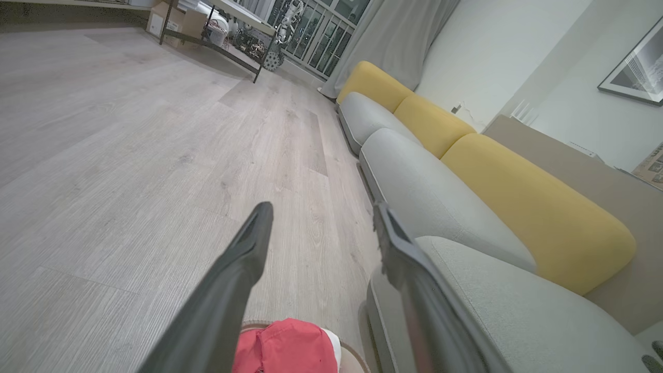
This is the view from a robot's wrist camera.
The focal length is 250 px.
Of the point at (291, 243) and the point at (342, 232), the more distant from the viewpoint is the point at (342, 232).
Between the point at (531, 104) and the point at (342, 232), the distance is 203.5 cm.
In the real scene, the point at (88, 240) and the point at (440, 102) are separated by 299.0 cm, point to point.
